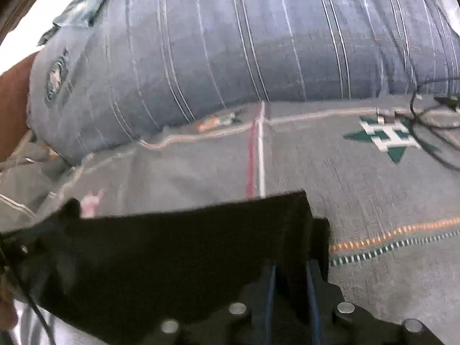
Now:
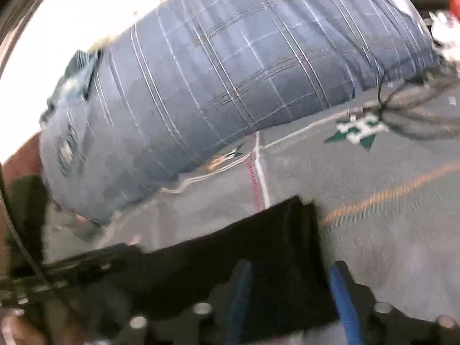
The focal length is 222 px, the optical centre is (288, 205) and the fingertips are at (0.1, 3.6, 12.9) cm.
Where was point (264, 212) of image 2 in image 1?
[261, 201]
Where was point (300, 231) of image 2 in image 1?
[302, 235]
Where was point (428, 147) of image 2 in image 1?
[459, 182]
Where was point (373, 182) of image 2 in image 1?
[393, 201]
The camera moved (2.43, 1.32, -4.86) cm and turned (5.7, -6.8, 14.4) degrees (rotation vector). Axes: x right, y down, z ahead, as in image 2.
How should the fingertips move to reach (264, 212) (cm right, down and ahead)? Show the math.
Match in image 1: (261, 201)
Lens distortion: small
Corrected for the turn = (261, 201) rotated by (-5.7, 6.8, -14.4) degrees = (290, 226)
Parallax in x = 290 - 264 = 26 px
Pixels from centre = 290 - 288 = 2 px
Depth = (focal length * move right - pixels from centre * move ahead) / parallax = (222 * 2.43 - 2 * (-4.86)) / 26 = (539.46 - (-9.72)) / 26 = 549.18 / 26 = 21.1 cm
Right of the camera = (x - centre x) * depth / focal length = (264 - 288) * 21.1 / 222 = -2.3 cm
Down from the camera = (y - centre y) * depth / focal length = (212 - 205) * 21.1 / 222 = 0.7 cm
Offset = (right, down, depth) - fingertips = (-2.3, 0.7, 21.1) - (0.1, 3.6, 12.9) = (-2.4, -2.9, 8.2) cm
Would the fingertips close on that exact spot? no
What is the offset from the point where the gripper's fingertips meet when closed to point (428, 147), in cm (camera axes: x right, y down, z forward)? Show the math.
Match in image 1: (459, 182)
Lens distortion: too large to triangulate
Depth by eye ≈ 19.9 cm
Right of the camera ≈ 15.1 cm
Down from the camera ≈ -6.2 cm
Offset = (right, down, depth) - fingertips = (15.1, -6.2, 19.9) - (0.1, 3.6, 12.9) = (15.0, -9.8, 7.0) cm
Would the fingertips close on that exact spot? no
